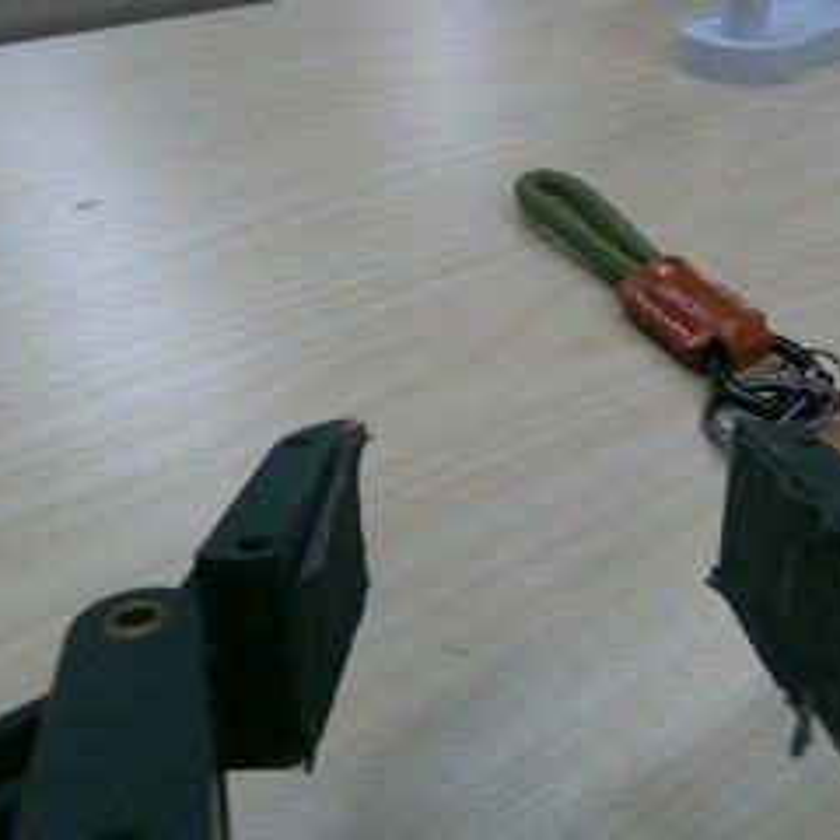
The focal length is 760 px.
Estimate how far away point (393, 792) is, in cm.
11.7
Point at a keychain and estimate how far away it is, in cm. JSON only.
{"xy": [778, 379], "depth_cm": 17.7}
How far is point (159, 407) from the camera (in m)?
0.179
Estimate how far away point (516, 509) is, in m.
0.158
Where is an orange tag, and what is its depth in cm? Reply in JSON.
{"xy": [698, 316], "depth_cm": 18.7}
